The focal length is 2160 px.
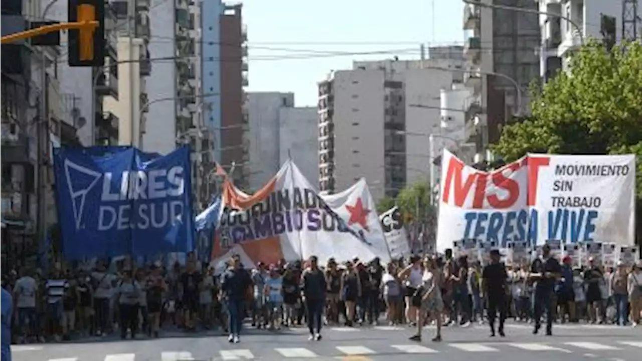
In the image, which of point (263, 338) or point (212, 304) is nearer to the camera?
point (263, 338)

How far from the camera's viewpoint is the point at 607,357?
29719mm

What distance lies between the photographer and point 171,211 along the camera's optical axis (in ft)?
144

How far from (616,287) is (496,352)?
14.8 metres

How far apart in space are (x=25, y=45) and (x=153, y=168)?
67.8 feet

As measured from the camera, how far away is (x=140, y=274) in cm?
4459

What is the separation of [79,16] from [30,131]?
40.8 metres

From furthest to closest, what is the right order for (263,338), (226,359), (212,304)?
(212,304) > (263,338) > (226,359)

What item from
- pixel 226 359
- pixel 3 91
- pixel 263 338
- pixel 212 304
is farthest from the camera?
pixel 3 91

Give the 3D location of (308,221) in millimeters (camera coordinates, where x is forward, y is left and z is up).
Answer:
(47469, 281, -902)

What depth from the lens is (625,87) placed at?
198 ft

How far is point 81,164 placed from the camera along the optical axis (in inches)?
1742

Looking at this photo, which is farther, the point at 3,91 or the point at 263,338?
the point at 3,91

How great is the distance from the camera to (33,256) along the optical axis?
56781mm

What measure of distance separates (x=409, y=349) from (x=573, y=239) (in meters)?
13.4

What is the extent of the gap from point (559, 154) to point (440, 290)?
25.9 m

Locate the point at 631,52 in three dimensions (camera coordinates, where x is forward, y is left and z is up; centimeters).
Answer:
(6144, -882, 363)

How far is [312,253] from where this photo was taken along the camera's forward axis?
47.6 m

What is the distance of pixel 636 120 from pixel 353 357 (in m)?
31.9

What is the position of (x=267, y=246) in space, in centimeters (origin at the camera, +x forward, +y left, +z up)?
(4756, 119, -144)

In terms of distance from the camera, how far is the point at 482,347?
33250 millimetres

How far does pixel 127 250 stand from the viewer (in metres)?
43.7

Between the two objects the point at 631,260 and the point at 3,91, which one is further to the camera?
the point at 3,91
